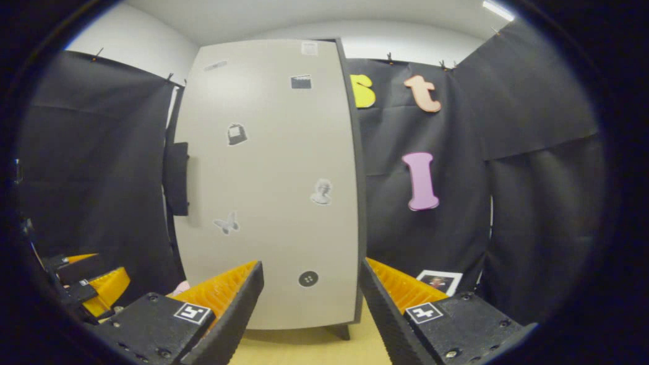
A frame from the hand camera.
Estimate the distance from the camera to pixel (437,153).
Roughly 88.0cm.

Which is farther from the spot the photo was taken from, pixel (427,217) or pixel (358,130)?
pixel (427,217)

What is the depth value of pixel (465,128)?
That's 86.3cm.

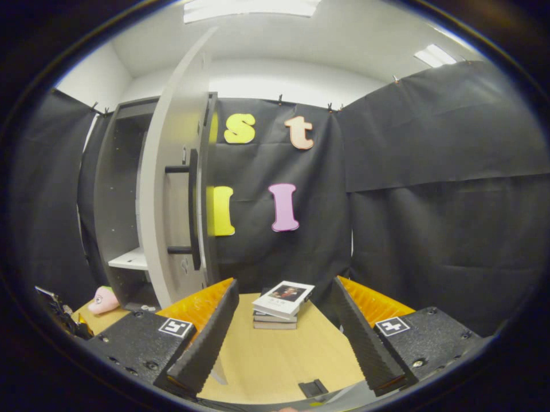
Estimate the distance from the camera to pixel (361,94).
Roughly 118.4cm.

Which is farther from the spot the photo was taken from, pixel (365,209) or pixel (151,109)?
pixel (365,209)

What is the depth value of pixel (294,241)?
That's 107.9cm.

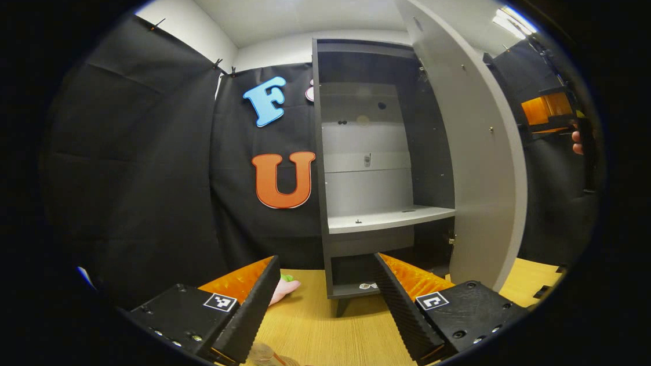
Estimate the distance from the camera to pixel (323,60).
Roughly 46.8cm.

Which is farther from the spot the photo was taken from, pixel (206,186) or pixel (447,239)?
pixel (206,186)

What is the depth value of pixel (280,105)?
That's 86.3cm.

